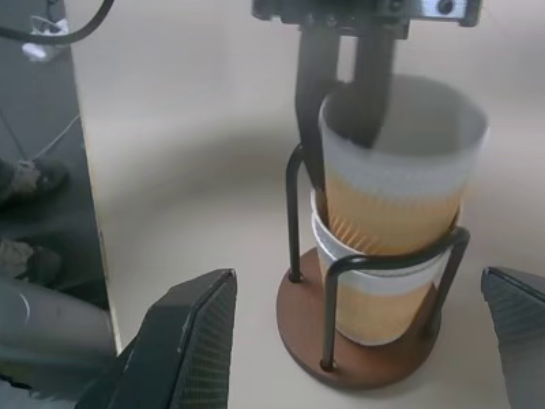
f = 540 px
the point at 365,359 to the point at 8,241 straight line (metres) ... 0.970
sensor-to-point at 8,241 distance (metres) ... 1.102
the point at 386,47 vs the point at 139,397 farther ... point at 386,47
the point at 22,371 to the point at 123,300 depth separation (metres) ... 0.143
